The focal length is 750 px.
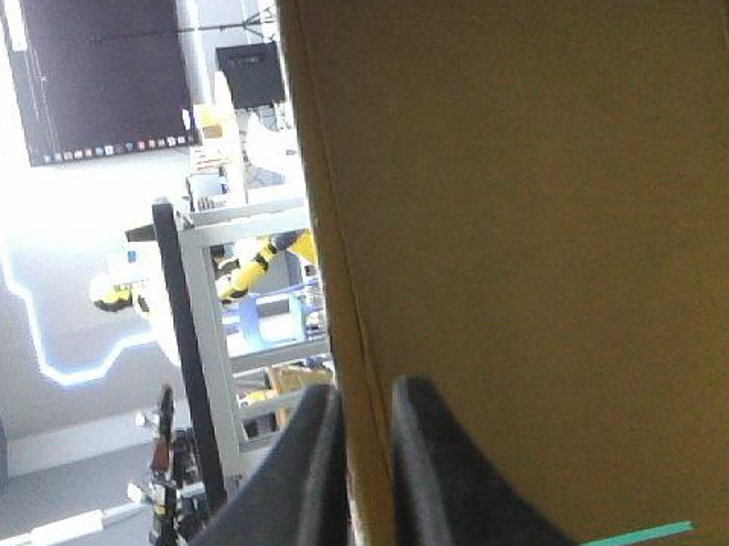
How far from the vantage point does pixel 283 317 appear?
13.102 feet

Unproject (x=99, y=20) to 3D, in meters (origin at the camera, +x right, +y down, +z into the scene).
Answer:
(-1.651, -1.580, 4.646)

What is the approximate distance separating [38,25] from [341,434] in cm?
512.0

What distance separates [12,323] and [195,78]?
6.312 feet

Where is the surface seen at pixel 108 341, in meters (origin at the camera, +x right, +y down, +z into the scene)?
(-1.653, 0.441, 4.897)

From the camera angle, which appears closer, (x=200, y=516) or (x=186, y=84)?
(x=200, y=516)

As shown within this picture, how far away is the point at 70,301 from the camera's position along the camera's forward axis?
15.808 feet

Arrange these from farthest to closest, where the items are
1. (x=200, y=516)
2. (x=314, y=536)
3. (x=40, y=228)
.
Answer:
(x=40, y=228) > (x=200, y=516) > (x=314, y=536)

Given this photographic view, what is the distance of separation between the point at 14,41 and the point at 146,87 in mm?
802

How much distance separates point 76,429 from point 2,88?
7.030 feet

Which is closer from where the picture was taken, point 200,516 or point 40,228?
point 200,516

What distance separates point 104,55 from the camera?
15.385ft

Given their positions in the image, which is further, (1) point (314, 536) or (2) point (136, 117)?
(2) point (136, 117)

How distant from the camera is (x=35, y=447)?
15.483 ft

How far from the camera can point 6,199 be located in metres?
4.671

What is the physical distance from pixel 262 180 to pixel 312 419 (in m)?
3.494

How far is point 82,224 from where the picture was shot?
15.729 ft

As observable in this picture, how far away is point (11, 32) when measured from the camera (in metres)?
4.531

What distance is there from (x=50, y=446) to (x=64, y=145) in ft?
6.171

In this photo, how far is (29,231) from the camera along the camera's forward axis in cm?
472.5

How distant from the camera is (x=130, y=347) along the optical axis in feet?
16.194

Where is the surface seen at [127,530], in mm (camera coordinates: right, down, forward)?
(-1178, 1275, 3817)

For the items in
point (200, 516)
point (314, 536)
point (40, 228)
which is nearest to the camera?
point (314, 536)
